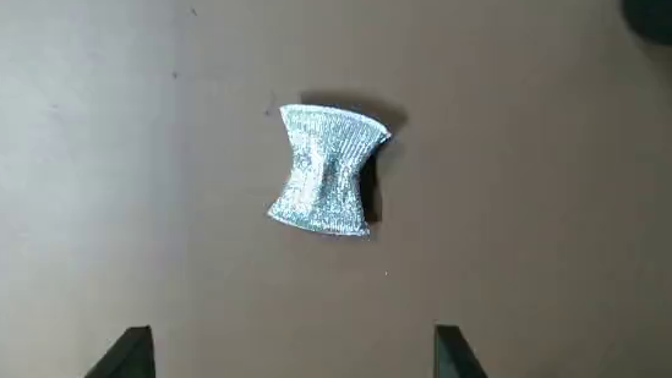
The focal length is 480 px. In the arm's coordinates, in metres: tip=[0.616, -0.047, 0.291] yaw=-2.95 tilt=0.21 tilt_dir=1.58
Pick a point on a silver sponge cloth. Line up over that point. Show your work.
Silver sponge cloth: pixel (327, 173)
Going straight down, the gripper lands at: (325, 133)
Gap right in the image ~ 0.001 m
Gap up in the image ~ -0.036 m
Image right, in the arm's axes = (cos(yaw), sin(yaw)) = (cos(-2.95), sin(-2.95)) = (-0.982, -0.190)
Image up, in the arm's axes = (-sin(yaw), cos(yaw)) = (0.190, -0.982)
Move = gap right * image right + gap up * image up = 0.001 * (-0.982, -0.190) + (-0.036) * (0.190, -0.982) = (-0.008, 0.035) m
Target = tip + move = (0.616, -0.047) + (-0.008, 0.035) = (0.608, -0.012) m
Distance to move = sqrt((-0.008)**2 + 0.035**2) = 0.036 m
Lined up to begin with (within 0.02 m)? 0.036 >= 0.02, so no
